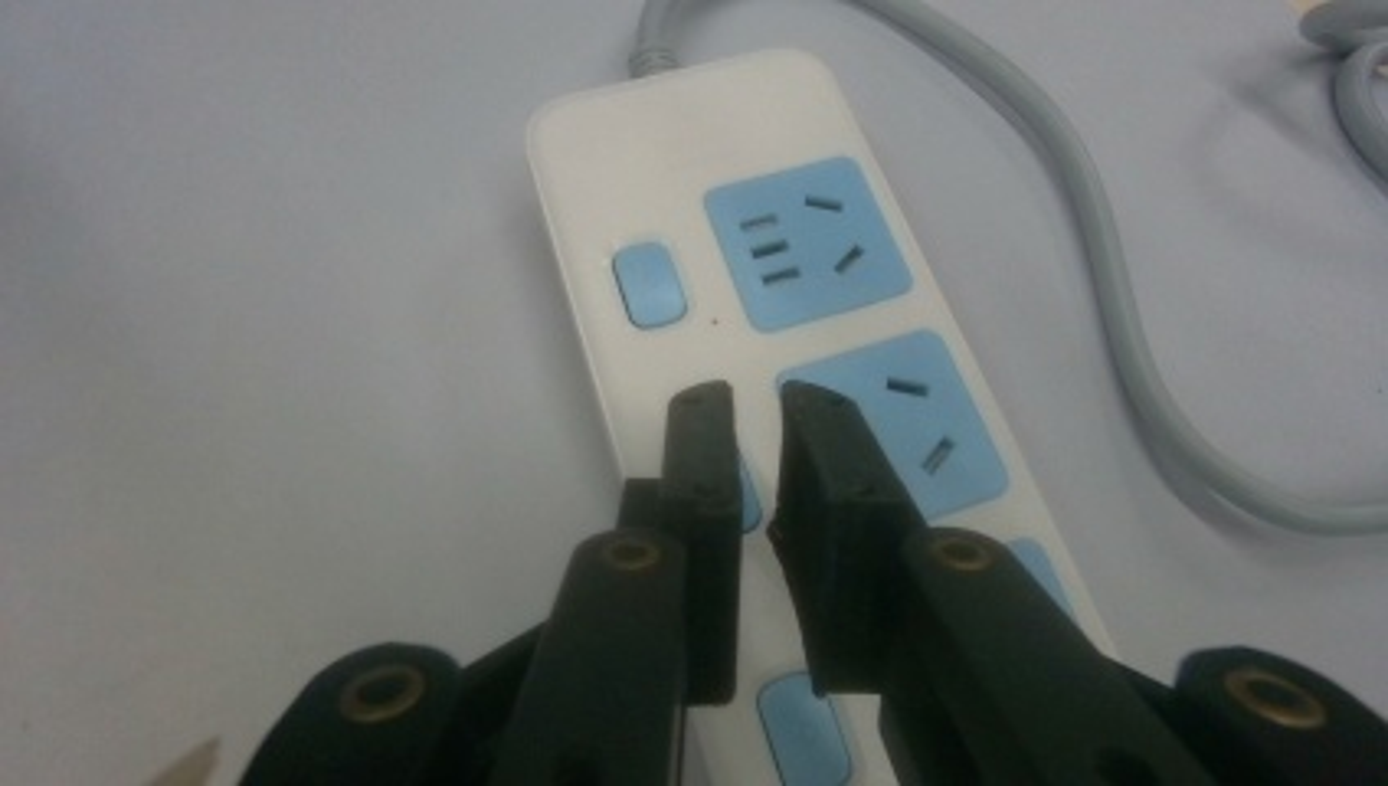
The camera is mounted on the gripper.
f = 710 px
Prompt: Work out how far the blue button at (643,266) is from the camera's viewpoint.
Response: 140 mm from the camera.

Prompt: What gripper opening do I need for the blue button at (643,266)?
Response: About 10 mm, judging by the image.

